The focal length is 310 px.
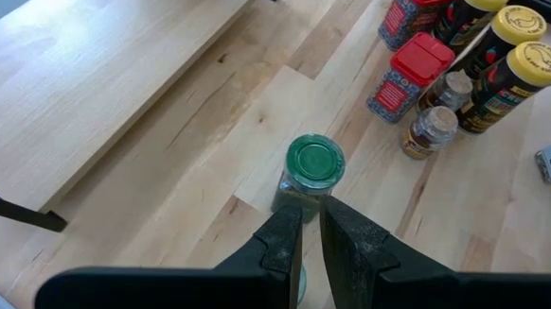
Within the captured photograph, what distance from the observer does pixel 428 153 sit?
340mm

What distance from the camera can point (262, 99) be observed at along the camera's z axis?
0.374 meters

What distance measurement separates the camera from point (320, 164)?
0.223 m

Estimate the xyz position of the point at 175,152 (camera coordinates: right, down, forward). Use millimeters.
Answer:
(-108, -2, 334)

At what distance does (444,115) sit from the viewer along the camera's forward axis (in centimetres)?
31.3

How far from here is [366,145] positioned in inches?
14.17

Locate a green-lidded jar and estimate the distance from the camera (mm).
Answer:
[311,174], 220 mm

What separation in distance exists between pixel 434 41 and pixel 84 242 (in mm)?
408

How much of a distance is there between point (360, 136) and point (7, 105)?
1.191 feet

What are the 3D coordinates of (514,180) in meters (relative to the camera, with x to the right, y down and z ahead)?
(0.283, 0.031, 0.357)

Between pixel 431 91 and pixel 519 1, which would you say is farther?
pixel 519 1

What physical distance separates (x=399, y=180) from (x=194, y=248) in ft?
0.760

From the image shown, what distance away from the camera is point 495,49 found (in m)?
0.328

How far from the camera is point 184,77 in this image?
0.378m

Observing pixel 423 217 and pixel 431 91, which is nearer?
pixel 423 217

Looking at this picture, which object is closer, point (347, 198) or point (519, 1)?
point (347, 198)

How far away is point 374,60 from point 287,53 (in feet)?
0.395

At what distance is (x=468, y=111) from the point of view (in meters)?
0.363
